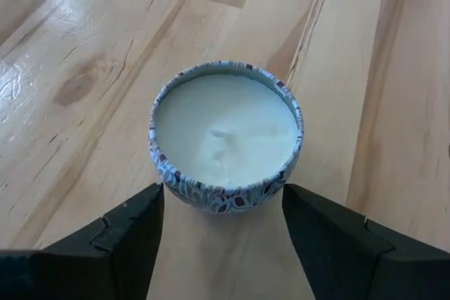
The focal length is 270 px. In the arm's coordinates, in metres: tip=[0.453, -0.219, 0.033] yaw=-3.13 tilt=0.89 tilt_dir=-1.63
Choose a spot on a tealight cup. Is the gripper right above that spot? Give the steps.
Tealight cup: pixel (227, 132)
Spot straight below the gripper: (223, 199)
Gap right in the image ~ 0.001 m
Gap up in the image ~ 0.024 m
Image right, in the arm's axes = (cos(yaw), sin(yaw)) = (cos(-3.13), sin(-3.13)) = (-1.000, -0.012)
Image up, in the arm's axes = (-sin(yaw), cos(yaw)) = (0.012, -1.000)
Move = gap right * image right + gap up * image up = 0.001 * (-1.000, -0.012) + 0.024 * (0.012, -1.000) = (-0.001, -0.024) m
Goal = tip + move = (0.453, -0.219) + (-0.001, -0.024) = (0.452, -0.243) m
Length of the move = sqrt((-0.001)**2 + (-0.024)**2) = 0.024 m
Lined up (within 0.02 m)? 0.024 >= 0.02, so no
